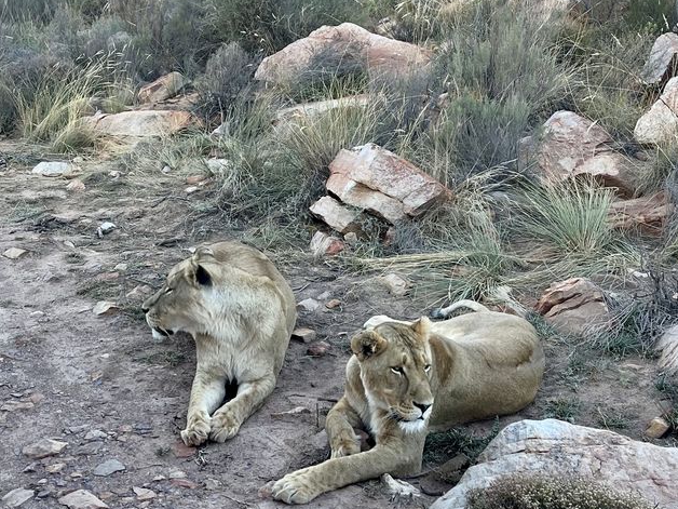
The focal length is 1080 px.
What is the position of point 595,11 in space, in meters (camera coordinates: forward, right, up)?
(9.99, 2.37, 2.24)

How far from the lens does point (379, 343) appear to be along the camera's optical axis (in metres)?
4.82

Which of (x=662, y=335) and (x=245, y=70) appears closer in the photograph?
(x=662, y=335)

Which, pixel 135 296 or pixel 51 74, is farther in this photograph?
pixel 51 74

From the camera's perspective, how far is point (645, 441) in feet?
17.1

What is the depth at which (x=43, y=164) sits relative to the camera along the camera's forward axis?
29.3ft

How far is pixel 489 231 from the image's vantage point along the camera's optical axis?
718 cm

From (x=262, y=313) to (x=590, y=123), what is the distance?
12.4ft

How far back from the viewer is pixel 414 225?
734 centimetres

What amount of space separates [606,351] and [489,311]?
0.67 m

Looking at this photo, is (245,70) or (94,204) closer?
(94,204)

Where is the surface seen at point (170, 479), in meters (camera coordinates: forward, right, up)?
(4.77, -0.74, -0.98)

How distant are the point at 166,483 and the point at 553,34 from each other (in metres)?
6.13

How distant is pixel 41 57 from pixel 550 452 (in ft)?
24.6

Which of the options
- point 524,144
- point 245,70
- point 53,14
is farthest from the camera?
point 53,14

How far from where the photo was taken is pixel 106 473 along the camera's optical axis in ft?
15.6

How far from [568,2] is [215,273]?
5.79 metres

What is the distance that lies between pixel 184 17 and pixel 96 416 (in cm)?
673

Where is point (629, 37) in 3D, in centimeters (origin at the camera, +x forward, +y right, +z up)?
(944, 253, 189)

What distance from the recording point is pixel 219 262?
5.80m

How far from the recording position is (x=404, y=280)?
6.89m

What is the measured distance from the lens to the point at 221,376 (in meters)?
5.54

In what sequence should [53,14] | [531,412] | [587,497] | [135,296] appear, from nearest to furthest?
[587,497] < [531,412] < [135,296] < [53,14]
